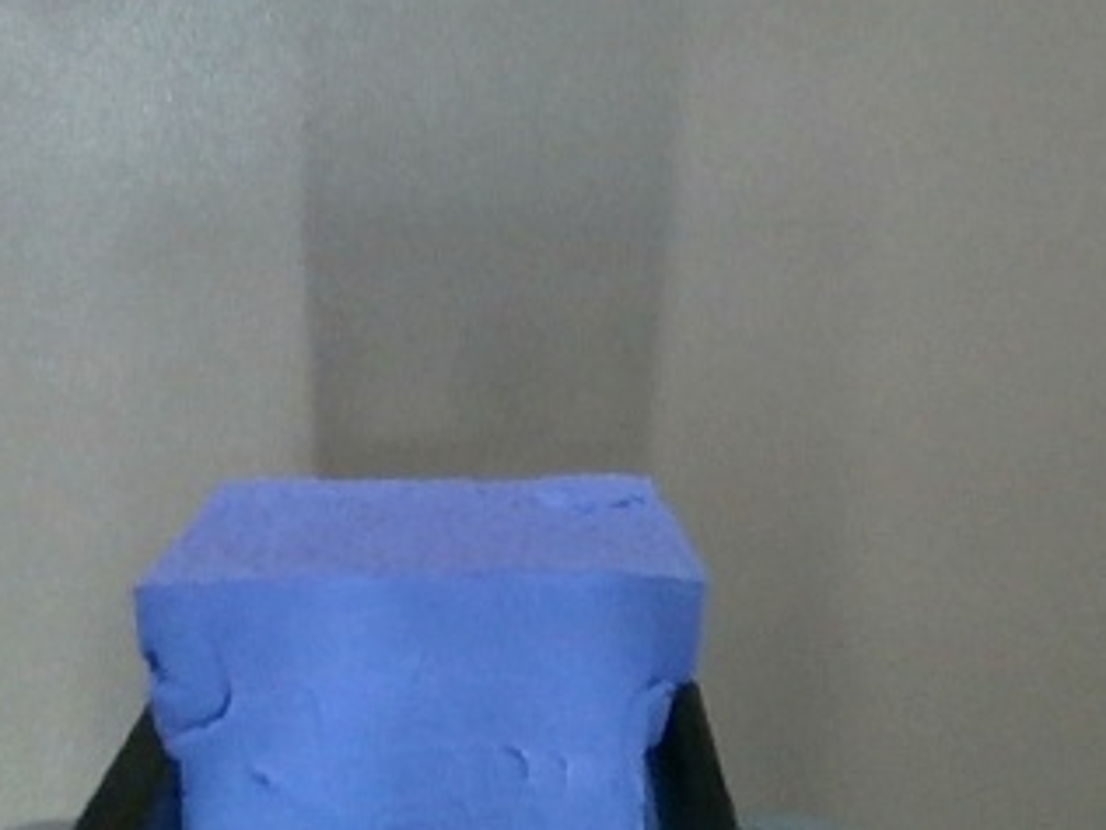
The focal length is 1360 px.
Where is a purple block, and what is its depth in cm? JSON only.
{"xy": [411, 677], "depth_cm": 13.6}
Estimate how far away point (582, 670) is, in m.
0.137
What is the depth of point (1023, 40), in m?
0.260
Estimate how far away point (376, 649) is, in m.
0.136
